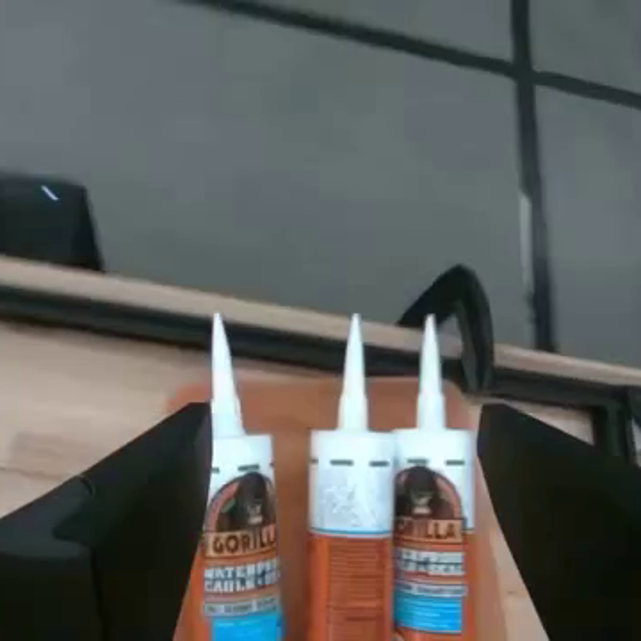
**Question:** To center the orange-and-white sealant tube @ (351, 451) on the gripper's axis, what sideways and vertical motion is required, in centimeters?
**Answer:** It's 2.2 cm right and 12.3 cm down in the gripper's frame.

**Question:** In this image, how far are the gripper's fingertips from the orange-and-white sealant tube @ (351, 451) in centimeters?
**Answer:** That's about 21.9 cm.

